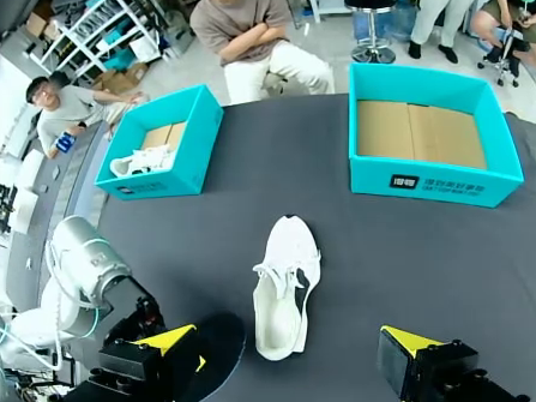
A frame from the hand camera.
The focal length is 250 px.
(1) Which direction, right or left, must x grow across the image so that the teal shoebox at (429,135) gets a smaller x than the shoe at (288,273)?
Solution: left
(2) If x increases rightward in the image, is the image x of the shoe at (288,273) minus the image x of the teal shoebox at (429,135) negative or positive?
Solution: negative
